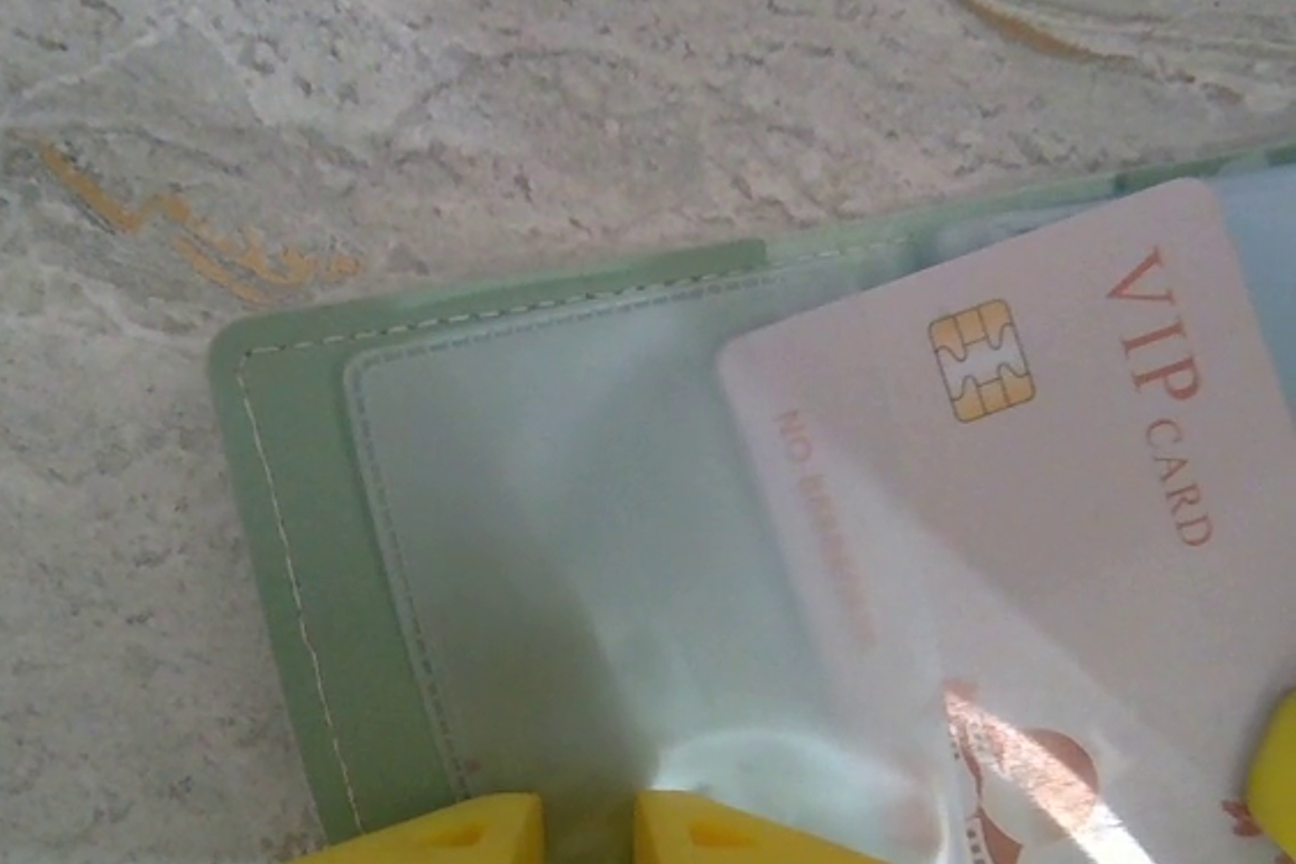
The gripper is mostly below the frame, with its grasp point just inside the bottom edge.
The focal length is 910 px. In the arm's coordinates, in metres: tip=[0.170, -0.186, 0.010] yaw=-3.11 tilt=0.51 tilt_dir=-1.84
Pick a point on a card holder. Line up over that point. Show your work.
Card holder: at (287, 542)
Going straight down, the gripper lands at: (582, 832)
Gap right in the picture ≈ -0.030 m
Gap up in the picture ≈ 0.031 m
Picture right, in the arm's axes = (cos(yaw), sin(yaw)) = (cos(-3.11), sin(-3.11)) = (-1.000, -0.032)
Picture up, in the arm's axes = (-sin(yaw), cos(yaw)) = (0.032, -1.000)
Move = gap right · picture right + gap up · picture up = -0.030 · (-1.000, -0.032) + 0.031 · (0.032, -1.000) = (0.031, -0.030) m
Target = tip + move = (0.170, -0.186) + (0.031, -0.030) = (0.201, -0.216) m
Length of the move = √(0.031² + (-0.030)²) = 0.043 m
Already lined up (within 0.02 m)? 0.043 ≥ 0.02, so no
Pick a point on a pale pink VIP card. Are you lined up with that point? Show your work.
Pale pink VIP card: at (1066, 471)
Going straight down, the gripper lands at: (582, 832)
Gap right in the picture ≈ 0.050 m
Gap up in the picture ≈ 0.037 m
Picture right, in the arm's axes = (cos(yaw), sin(yaw)) = (cos(-3.11), sin(-3.11)) = (-1.000, -0.032)
Picture up, in the arm's axes = (-sin(yaw), cos(yaw)) = (0.032, -1.000)
Move = gap right · picture right + gap up · picture up = 0.050 · (-1.000, -0.032) + 0.037 · (0.032, -1.000) = (-0.049, -0.039) m
Target = tip + move = (0.170, -0.186) + (-0.049, -0.039) = (0.121, -0.225) m
Length of the move = √((-0.049)² + (-0.039)²) = 0.063 m
Lined up (within 0.02 m)? 0.063 ≥ 0.02, so no
